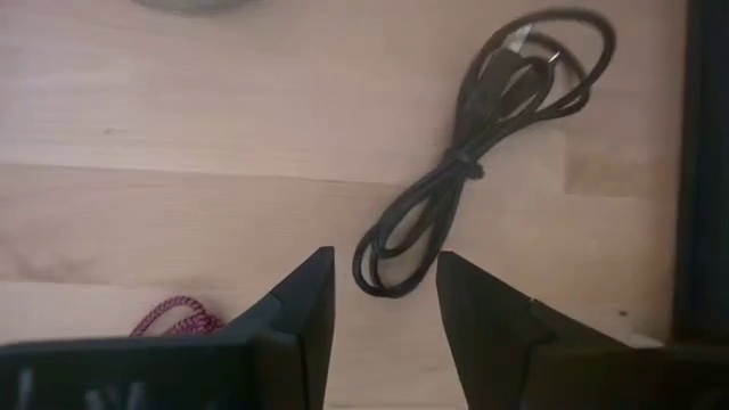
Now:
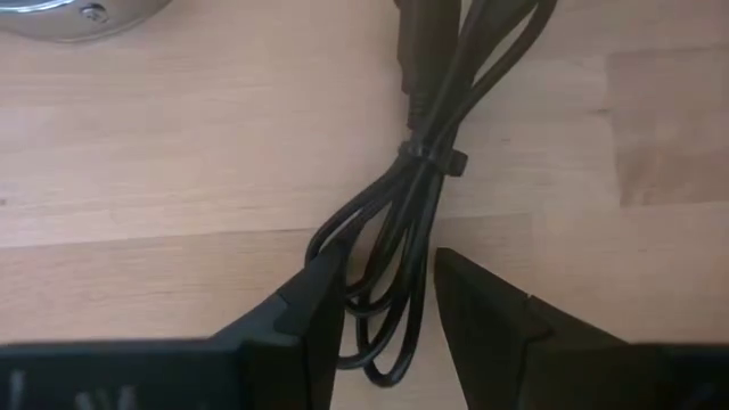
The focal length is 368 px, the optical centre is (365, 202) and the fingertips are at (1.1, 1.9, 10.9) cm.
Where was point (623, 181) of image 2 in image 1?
[568, 176]
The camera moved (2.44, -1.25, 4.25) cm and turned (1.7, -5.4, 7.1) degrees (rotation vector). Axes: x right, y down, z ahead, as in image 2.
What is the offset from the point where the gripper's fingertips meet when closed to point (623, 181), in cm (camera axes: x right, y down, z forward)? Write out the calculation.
Match in image 1: (568, 176)
Lens distortion: small
Corrected for the turn = (568, 176) rotated by (-1.7, 5.4, -7.1) degrees = (611, 157)
Parallax in y = 157 - 181 = -24 px
Pixels from centre = 157 - 202 = -45 px
Depth = (focal length * move down - pixels from centre * move ahead) / parallax = (368 * (-1.25) - (-45) * 4.25) / (-24) = (-460 - (-191.25)) / (-24) = -268.75 / (-24) = 11.2 cm
Right of the camera ≈ 8.0 cm
Down from the camera ≈ -0.6 cm
From the fingertips = (right, down, depth) - fingertips = (8.0, -0.6, 11.2) - (1.1, 1.9, 10.9) = (6.9, -2.5, 0.3) cm
Between the fingers? no
